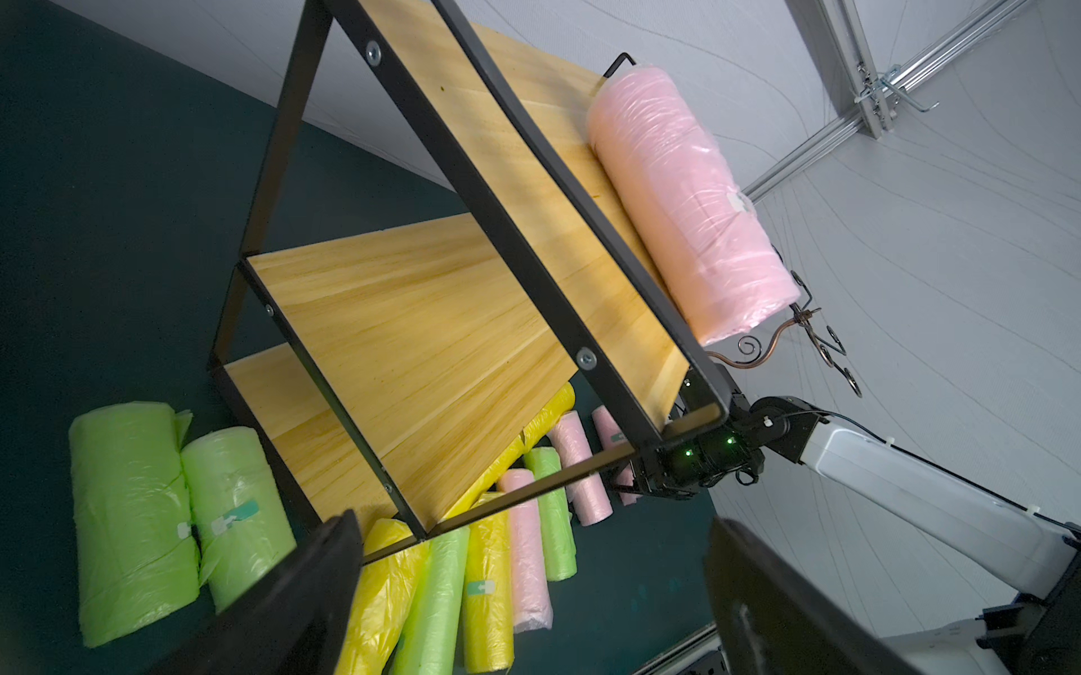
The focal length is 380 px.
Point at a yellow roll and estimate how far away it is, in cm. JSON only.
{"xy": [388, 582], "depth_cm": 30.8}
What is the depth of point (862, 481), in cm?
38.6
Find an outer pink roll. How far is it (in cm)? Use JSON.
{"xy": [729, 282], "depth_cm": 16.2}
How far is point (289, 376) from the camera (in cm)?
37.4
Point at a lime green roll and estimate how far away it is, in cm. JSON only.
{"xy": [245, 535], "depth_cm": 27.0}
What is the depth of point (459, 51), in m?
0.169
